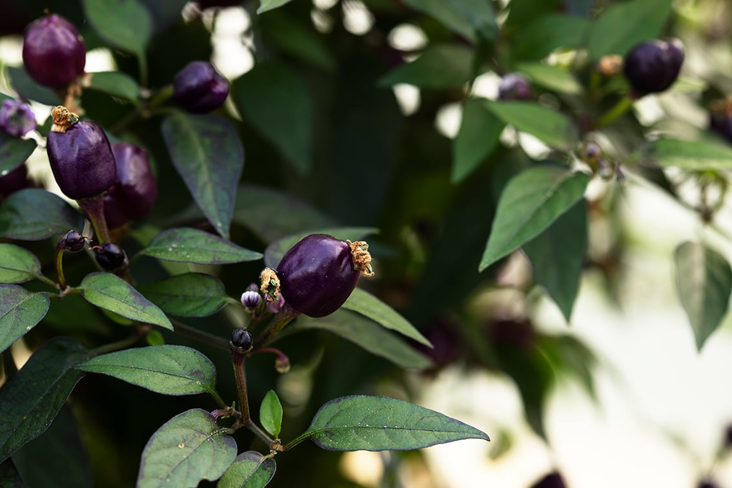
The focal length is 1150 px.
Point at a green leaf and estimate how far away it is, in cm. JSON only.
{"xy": [382, 426], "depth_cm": 25.3}
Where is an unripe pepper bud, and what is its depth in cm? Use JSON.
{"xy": [80, 155], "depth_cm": 27.1}
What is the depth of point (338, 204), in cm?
42.8
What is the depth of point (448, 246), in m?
0.42
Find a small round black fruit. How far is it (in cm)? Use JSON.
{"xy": [653, 66], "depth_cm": 34.6}
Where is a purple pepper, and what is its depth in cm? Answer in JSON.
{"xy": [321, 273], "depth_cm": 25.9}
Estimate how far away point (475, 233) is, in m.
0.42
